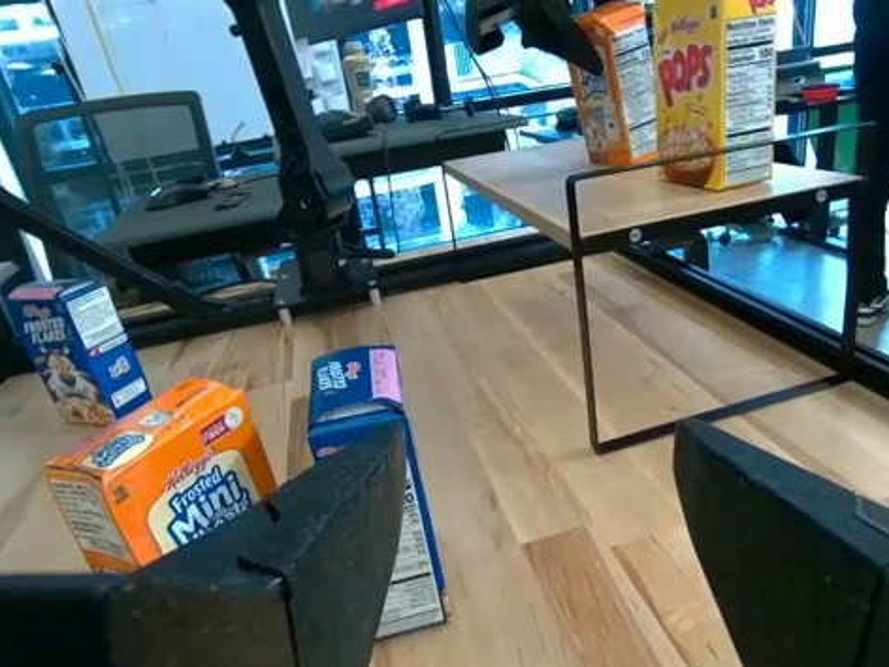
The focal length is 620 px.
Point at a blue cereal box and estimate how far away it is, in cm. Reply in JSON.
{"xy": [61, 309], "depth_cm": 48.7}
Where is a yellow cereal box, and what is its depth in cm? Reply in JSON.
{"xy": [714, 34], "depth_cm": 36.5}
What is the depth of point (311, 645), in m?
0.066
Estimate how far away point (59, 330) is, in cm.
50.0
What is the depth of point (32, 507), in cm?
43.7
